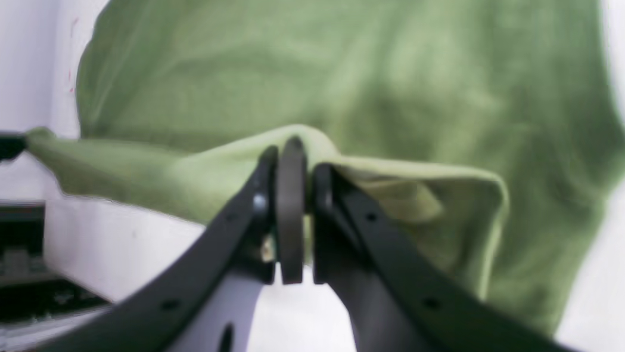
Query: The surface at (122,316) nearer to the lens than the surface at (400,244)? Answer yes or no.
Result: yes
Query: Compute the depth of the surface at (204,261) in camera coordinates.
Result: 2.6 inches
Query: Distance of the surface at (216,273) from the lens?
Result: 2.5 inches
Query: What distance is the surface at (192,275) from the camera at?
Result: 2.5 inches
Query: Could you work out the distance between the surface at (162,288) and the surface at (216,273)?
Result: 0.4 inches
